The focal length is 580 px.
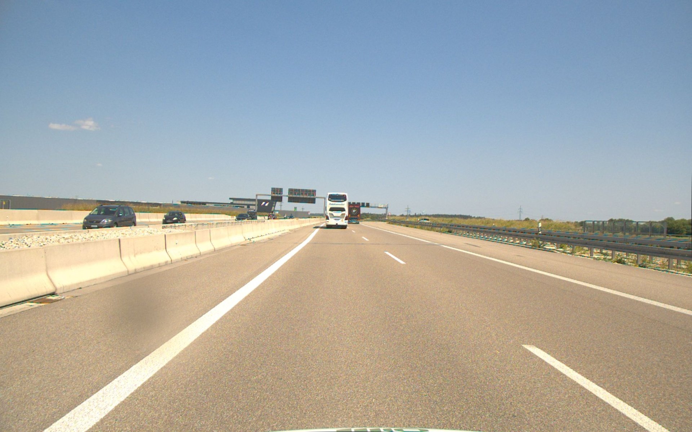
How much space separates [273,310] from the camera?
953 centimetres

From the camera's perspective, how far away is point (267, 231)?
132 feet

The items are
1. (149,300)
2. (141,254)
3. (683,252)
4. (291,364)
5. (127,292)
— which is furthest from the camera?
(683,252)

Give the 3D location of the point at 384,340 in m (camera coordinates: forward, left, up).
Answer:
(7.30, -0.40, -1.53)

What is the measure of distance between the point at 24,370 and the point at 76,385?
2.82ft

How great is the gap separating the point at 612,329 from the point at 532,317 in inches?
50.7

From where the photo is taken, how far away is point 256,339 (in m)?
7.26

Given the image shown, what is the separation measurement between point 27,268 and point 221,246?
47.9ft

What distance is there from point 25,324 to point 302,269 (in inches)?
364

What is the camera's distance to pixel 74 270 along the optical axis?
1166 centimetres

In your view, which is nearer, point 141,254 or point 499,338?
point 499,338

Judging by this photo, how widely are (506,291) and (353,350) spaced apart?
660cm

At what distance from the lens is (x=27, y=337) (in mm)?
7236

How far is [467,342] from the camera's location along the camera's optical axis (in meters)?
7.21

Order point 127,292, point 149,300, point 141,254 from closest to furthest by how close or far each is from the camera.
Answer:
1. point 149,300
2. point 127,292
3. point 141,254

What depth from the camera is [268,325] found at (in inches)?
321

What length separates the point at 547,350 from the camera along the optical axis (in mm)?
6887

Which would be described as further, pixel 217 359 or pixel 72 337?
pixel 72 337

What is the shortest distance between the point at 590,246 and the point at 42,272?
21197 millimetres

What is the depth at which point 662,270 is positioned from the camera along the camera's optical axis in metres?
18.5

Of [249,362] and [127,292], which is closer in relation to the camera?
[249,362]

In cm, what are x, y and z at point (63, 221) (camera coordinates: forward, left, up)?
(5316, 2632, -82)

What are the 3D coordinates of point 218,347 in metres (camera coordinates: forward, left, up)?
(6.80, 1.55, -1.50)
